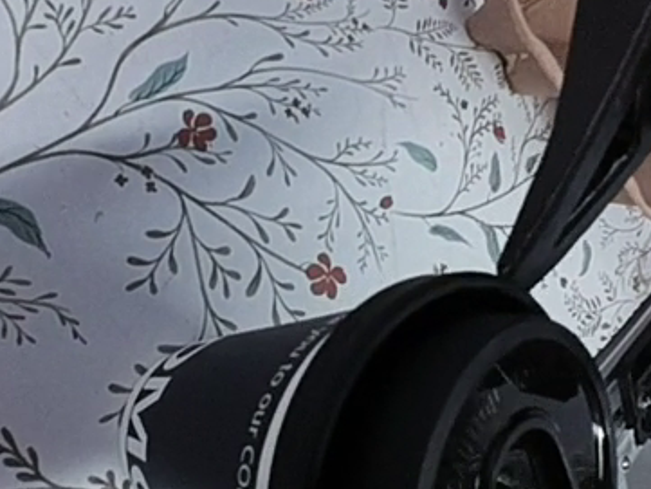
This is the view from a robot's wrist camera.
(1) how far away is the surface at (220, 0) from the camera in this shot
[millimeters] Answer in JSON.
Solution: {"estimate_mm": 219}
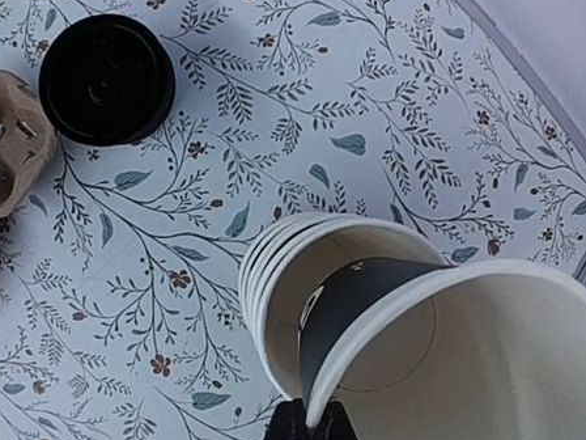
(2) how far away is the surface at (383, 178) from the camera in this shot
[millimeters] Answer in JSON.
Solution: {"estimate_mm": 384}
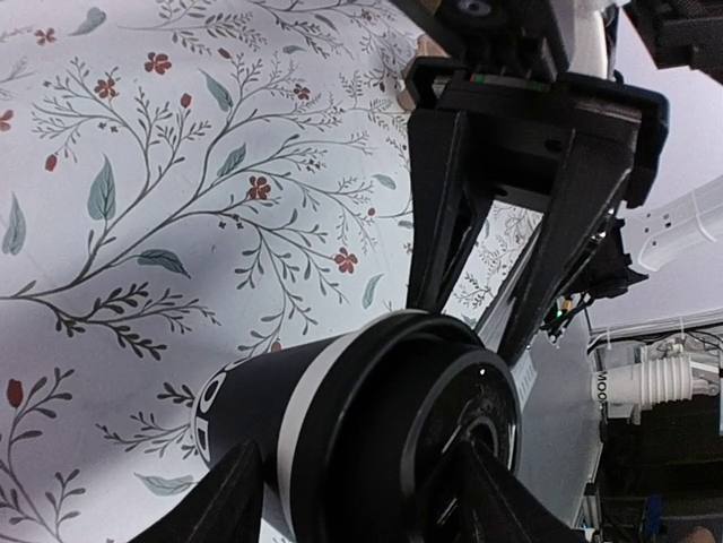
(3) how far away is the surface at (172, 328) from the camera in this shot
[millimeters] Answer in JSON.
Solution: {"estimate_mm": 162}
